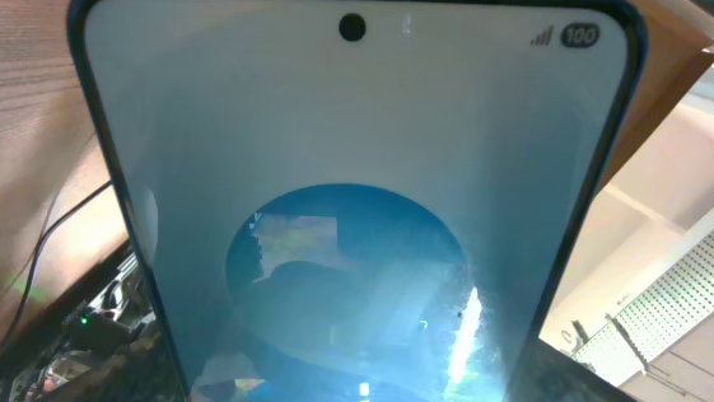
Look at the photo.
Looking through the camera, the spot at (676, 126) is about 215.8 cm away.
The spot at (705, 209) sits 222.7 cm from the camera.
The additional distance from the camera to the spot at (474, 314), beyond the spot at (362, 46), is 2.2 cm.
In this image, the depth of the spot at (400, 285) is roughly 7.4 cm.
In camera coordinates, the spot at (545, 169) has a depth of 6.2 cm.
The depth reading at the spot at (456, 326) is 7.8 cm.
